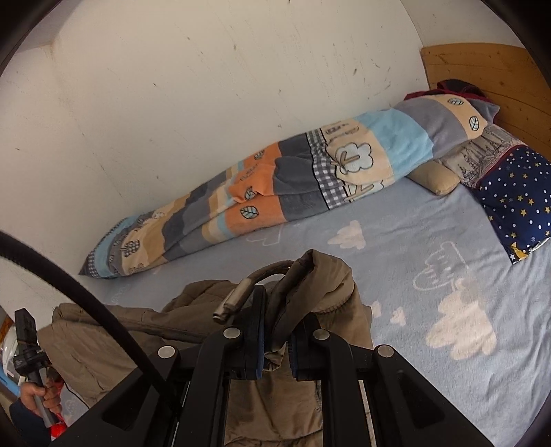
### The point at (278, 309) — depth (cm)? No need to be exact.
9

### depth of the point at (314, 346)
Give it in cm. No need to be exact.
7

### The point at (319, 158) is how far from the camera (cm)? No need to be exact.
53

### whether the point at (358, 170) is farther from the viewer than the point at (242, 376)
yes

### The point at (200, 86) and the point at (419, 173): which one is nearer to the camera?
point at (419, 173)

